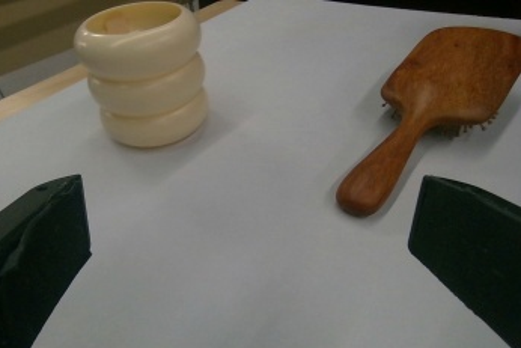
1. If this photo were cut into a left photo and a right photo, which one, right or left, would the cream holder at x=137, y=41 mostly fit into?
left
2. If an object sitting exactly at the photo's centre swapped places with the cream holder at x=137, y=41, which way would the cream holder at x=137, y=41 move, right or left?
right
